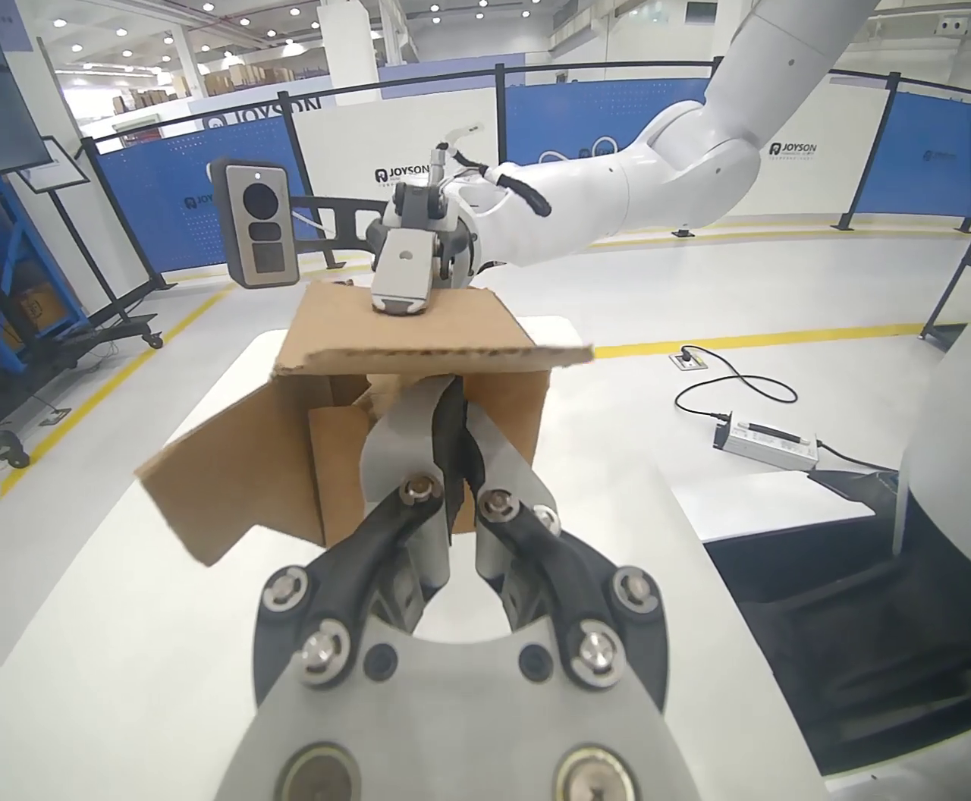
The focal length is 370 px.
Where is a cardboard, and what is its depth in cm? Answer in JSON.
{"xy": [278, 460], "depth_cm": 11.2}
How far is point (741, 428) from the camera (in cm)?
114.5
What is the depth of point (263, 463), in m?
0.106
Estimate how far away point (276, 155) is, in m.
2.486
